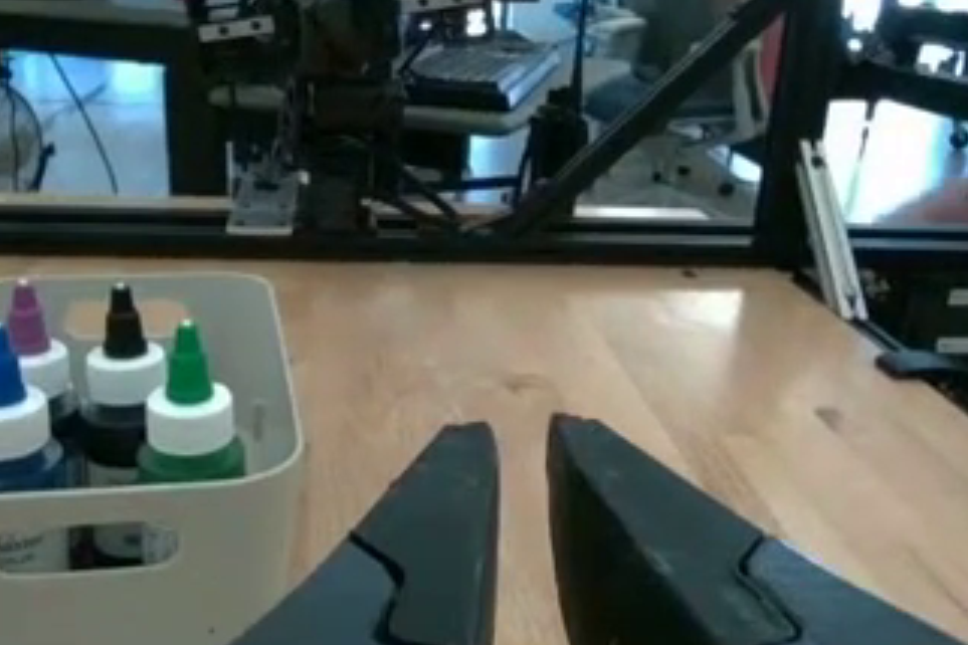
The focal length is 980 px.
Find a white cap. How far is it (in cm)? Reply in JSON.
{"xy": [188, 429], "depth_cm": 29.9}
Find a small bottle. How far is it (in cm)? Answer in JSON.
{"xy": [7, 459], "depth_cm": 29.7}
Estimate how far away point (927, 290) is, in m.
0.812
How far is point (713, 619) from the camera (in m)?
0.063
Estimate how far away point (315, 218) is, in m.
0.768
